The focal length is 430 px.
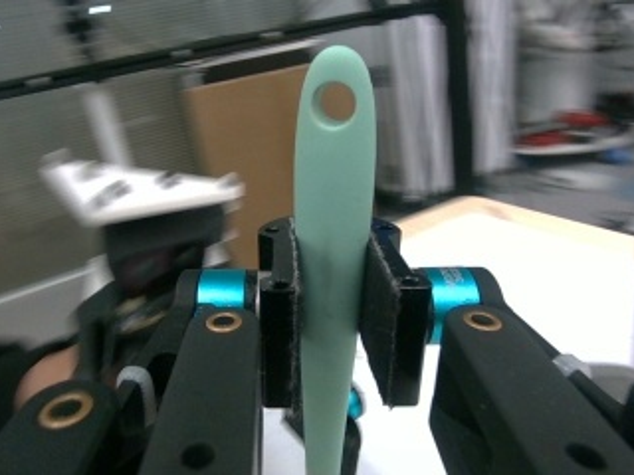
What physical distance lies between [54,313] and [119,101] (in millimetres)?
1138

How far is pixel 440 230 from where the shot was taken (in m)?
0.67

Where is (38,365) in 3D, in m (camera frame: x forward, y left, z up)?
(0.247, 0.169, -0.078)

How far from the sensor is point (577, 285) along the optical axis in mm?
482

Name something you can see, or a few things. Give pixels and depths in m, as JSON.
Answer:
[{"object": "basting brush", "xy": [333, 258], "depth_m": 0.094}]

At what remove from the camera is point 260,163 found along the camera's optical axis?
6.248 ft

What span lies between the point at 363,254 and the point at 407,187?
231.2 cm

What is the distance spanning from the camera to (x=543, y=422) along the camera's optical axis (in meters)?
0.05

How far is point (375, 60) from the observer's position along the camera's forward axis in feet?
7.00

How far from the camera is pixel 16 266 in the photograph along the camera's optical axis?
221.9cm

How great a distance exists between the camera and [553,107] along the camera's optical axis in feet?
9.76

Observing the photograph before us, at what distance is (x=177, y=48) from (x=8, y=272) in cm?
188.8

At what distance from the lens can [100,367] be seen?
17.3 centimetres

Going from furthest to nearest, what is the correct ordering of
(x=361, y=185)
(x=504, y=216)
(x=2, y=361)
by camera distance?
(x=504, y=216) > (x=2, y=361) > (x=361, y=185)

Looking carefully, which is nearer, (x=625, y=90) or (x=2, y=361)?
(x=2, y=361)

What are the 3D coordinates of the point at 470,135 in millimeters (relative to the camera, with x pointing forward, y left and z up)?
(1406, -483, 324)

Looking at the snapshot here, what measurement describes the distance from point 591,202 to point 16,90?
2459 mm

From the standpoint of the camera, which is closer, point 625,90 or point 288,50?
point 288,50
